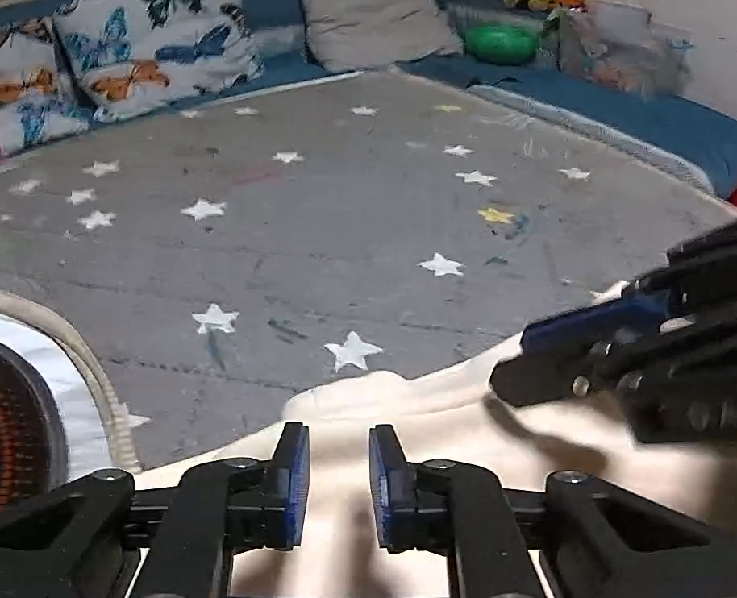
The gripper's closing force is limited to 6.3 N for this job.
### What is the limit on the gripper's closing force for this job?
The closing force is limited to 6.3 N.

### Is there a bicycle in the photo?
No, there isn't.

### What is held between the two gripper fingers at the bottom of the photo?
Nothing, the gripper is open and empty.

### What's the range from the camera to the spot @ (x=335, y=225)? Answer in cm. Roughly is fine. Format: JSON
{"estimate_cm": 36}

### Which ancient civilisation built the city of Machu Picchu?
Machu Picchu was built by the Inca civilisation.

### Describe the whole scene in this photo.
A black gripper with blue-lined fingers is open over a cream-coloured cloth, with another black gripper-like device on the right. Beyond is a worn grey surface scattered with white and a few yellow stars. At the back are pillows, some with butterfly prints, on a blue surface, along with a green bowl-like object and a clear container.

